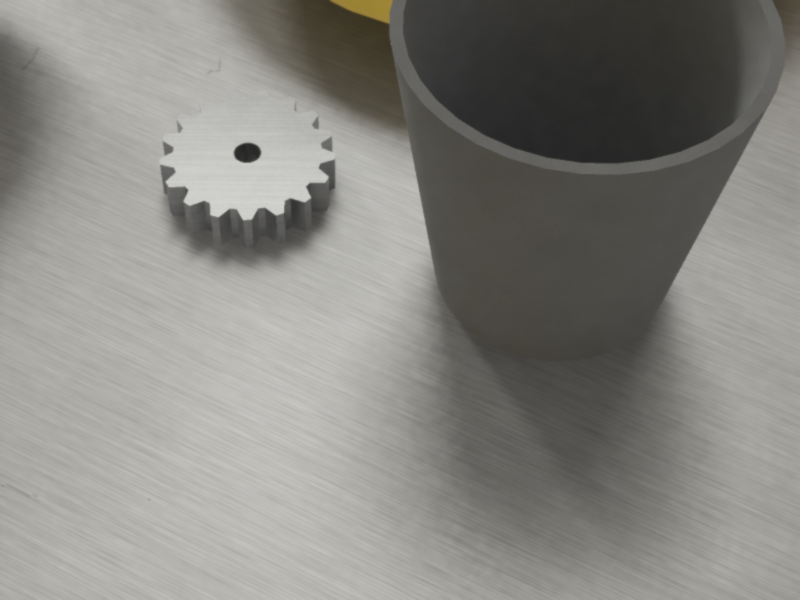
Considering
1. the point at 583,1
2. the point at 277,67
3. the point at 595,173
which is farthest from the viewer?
the point at 277,67

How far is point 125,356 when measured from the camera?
0.392m

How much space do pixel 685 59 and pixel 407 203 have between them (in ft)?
0.281

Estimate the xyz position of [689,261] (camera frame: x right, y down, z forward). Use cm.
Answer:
(7.6, -1.0, 41.4)

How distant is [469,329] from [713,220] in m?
0.076

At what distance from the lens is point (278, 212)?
0.406 meters

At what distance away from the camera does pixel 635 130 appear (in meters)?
0.404

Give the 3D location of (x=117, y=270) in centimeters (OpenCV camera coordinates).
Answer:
(-7.3, -0.8, 40.8)

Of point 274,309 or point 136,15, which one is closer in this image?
point 274,309

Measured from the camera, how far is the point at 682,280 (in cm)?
41.0

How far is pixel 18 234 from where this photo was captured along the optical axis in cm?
41.5

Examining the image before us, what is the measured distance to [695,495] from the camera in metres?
0.371

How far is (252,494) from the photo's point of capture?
0.369 metres

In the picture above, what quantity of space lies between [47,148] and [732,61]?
187 mm

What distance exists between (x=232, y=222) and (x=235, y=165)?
0.62 inches

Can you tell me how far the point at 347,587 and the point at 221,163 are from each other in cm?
12.2

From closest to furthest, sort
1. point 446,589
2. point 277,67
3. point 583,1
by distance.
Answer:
point 446,589, point 583,1, point 277,67

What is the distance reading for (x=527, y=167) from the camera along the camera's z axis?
321 millimetres

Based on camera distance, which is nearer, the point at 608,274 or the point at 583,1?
the point at 608,274

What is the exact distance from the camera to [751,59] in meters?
0.355

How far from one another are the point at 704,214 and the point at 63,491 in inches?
6.33

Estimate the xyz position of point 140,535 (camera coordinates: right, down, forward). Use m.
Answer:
(-0.059, 0.054, 0.362)

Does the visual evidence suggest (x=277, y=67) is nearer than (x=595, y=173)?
No
